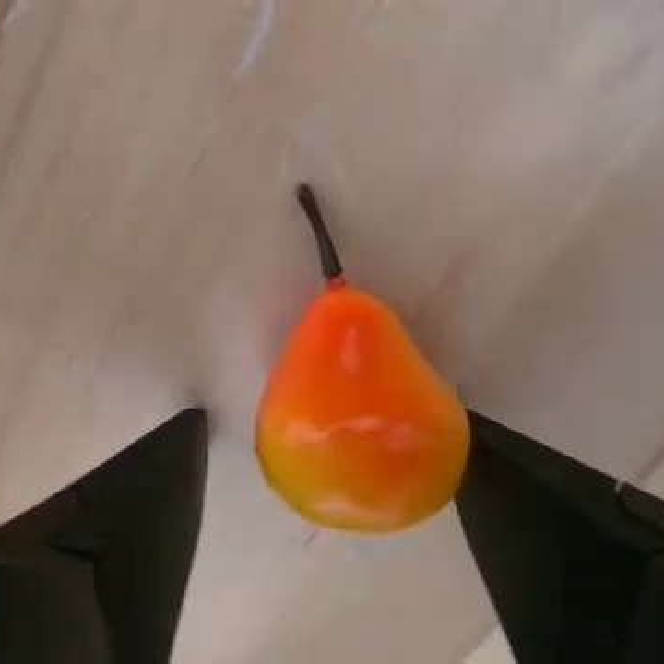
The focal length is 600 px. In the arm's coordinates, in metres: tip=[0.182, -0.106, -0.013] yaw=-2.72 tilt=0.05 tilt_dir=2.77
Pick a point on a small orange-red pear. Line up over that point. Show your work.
Small orange-red pear: pixel (362, 415)
Where the gripper would land: (331, 441)
Gap right in the picture: about 0.000 m
Gap up in the picture: about 0.021 m
Picture right, in the arm's axes = (cos(yaw), sin(yaw)) = (cos(-2.72), sin(-2.72)) = (-0.912, -0.409)
Picture up, in the arm's axes = (-sin(yaw), cos(yaw)) = (0.409, -0.912)
Move = gap right * picture right + gap up * picture up = 0.000 * (-0.912, -0.409) + 0.021 * (0.409, -0.912) = (0.009, -0.019) m
New position = tip + move = (0.182, -0.106) + (0.009, -0.019) = (0.191, -0.125) m
Length of the move = sqrt(0.009^2 + (-0.019)^2) = 0.021 m
Already lined up (within 0.02 m)? 0.021 >= 0.02, so no
